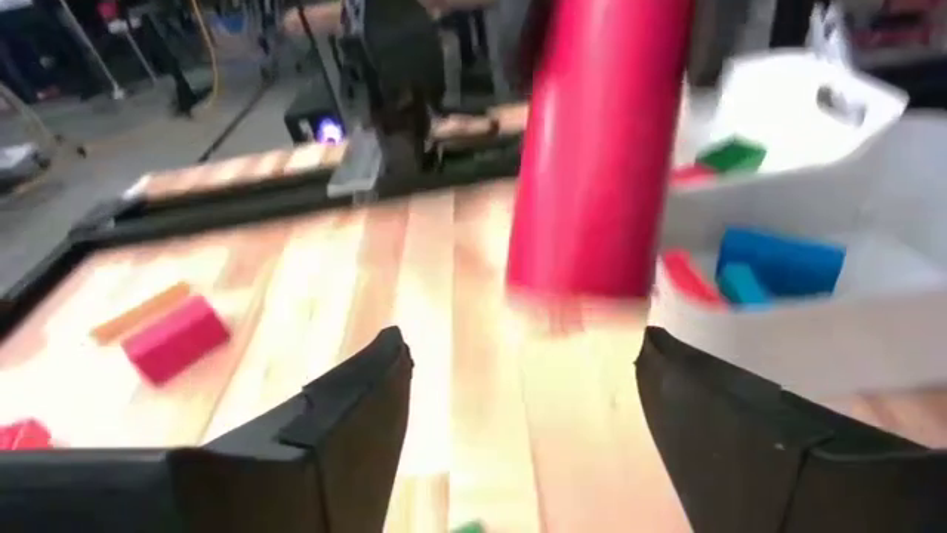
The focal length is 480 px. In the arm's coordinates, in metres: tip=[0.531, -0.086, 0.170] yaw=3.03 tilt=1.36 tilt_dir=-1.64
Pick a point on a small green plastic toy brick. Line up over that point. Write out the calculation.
Small green plastic toy brick: pixel (737, 156)
Going straight down, the gripper lands at: (522, 354)
Offset right in the image ≈ 0.189 m
Offset up in the image ≈ 0.298 m
Image right, in the arm's axes = (cos(yaw), sin(yaw)) = (cos(3.03), sin(3.03)) = (-0.994, 0.111)
Image up, in the arm's axes = (-sin(yaw), cos(yaw)) = (-0.111, -0.994)
Move = offset right × image right + offset up × image up = 0.189 × (-0.994, 0.111) + 0.298 × (-0.111, -0.994) = (-0.221, -0.275) m
New position = tip + move = (0.531, -0.086) + (-0.221, -0.275) = (0.310, -0.361) m
Distance to move = √((-0.221)² + (-0.275)²) = 0.353 m
Lined up before moving (within 0.02 m)? 0.353 ≥ 0.02, so no
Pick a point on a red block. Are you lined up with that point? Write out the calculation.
Red block: pixel (175, 341)
Going straight down, the gripper lands at: (522, 354)
Offset right in the image ≈ -0.248 m
Offset up in the image ≈ 0.175 m
Image right, in the arm's axes = (cos(yaw), sin(yaw)) = (cos(3.03), sin(3.03)) = (-0.994, 0.111)
Image up, in the arm's axes = (-sin(yaw), cos(yaw)) = (-0.111, -0.994)
Move = offset right × image right + offset up × image up = -0.248 × (-0.994, 0.111) + 0.175 × (-0.111, -0.994) = (0.227, -0.201) m
New position = tip + move = (0.531, -0.086) + (0.227, -0.201) = (0.758, -0.287) m
Distance to move = √(0.227² + (-0.201)²) = 0.303 m
Lined up (within 0.02 m)? 0.303 ≥ 0.02, so no
